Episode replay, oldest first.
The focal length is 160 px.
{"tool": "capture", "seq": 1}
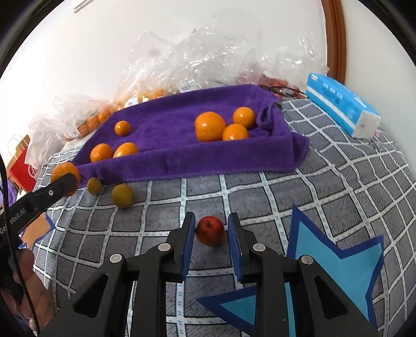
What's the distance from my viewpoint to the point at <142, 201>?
Approx. 16.4 cm

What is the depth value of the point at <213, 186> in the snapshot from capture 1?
Approx. 16.4 cm

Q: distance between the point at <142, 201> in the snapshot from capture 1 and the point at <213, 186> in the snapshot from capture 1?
Approx. 8.0 cm

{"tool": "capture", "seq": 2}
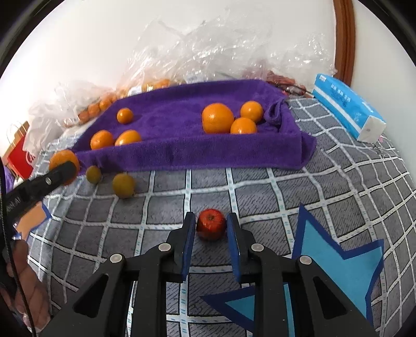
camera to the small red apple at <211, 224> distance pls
Approx. 10.3 cm

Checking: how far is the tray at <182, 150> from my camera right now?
Approx. 15.8 cm

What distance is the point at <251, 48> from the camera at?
Approx. 23.0 cm

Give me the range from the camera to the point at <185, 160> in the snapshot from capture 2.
Approx. 16.4 cm

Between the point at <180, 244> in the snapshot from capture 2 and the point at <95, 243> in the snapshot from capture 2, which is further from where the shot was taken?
The point at <95, 243> in the snapshot from capture 2

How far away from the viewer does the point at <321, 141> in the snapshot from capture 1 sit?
Approx. 18.0 cm

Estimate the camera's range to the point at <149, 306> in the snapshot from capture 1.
Approx. 3.8 cm

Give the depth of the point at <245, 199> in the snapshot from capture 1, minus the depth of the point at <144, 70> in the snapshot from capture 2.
-17.8 cm

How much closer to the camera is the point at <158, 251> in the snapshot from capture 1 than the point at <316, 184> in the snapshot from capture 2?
6.4 cm

